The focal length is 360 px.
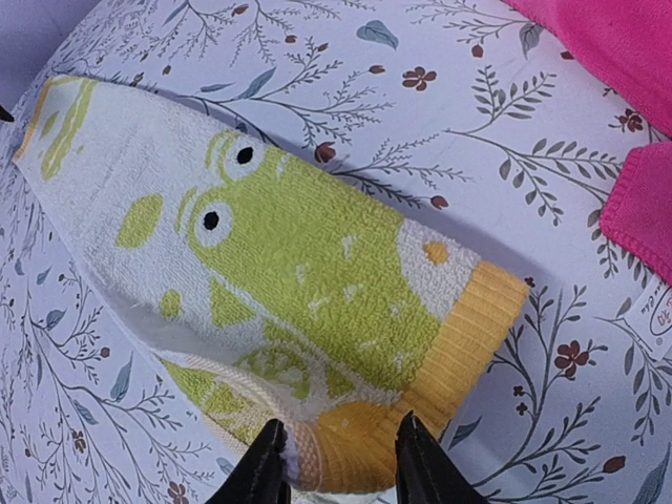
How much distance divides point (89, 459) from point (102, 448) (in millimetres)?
18

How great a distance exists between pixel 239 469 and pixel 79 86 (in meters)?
0.375

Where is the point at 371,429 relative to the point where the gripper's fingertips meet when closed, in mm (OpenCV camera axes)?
(10, 7, 14)

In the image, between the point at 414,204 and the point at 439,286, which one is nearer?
the point at 439,286

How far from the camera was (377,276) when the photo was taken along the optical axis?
0.123 meters

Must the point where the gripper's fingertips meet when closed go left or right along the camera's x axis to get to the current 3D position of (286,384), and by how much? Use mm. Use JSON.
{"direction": "left", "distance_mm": 21}

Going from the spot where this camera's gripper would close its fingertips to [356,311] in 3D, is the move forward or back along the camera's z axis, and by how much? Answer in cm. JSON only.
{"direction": "forward", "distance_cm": 3.1}

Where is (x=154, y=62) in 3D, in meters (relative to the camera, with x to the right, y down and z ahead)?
(-0.154, -0.158, 0.247)

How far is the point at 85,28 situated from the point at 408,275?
23.44 inches

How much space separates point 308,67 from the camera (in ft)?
0.605

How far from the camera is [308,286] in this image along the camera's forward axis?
0.134 meters

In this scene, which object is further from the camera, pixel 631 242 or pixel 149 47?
pixel 149 47

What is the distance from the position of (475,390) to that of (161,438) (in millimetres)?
145

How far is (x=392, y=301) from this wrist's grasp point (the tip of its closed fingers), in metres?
0.047

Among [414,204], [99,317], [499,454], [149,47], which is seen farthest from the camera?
[149,47]

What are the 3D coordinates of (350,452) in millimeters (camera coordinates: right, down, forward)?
(4, 59, 93)

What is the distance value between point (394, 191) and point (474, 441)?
103mm

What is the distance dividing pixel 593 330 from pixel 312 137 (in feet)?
0.488

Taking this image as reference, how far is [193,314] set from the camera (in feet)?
0.503

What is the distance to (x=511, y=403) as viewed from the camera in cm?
10.9

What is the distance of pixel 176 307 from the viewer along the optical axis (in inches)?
6.19

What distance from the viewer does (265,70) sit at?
195 millimetres

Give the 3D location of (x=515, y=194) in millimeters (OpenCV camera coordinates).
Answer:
(71, -22, 130)

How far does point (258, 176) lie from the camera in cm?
15.4

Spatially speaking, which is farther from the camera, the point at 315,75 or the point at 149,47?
the point at 149,47

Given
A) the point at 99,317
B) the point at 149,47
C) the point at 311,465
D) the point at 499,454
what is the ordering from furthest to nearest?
the point at 149,47
the point at 99,317
the point at 499,454
the point at 311,465

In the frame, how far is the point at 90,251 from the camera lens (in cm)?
18.8
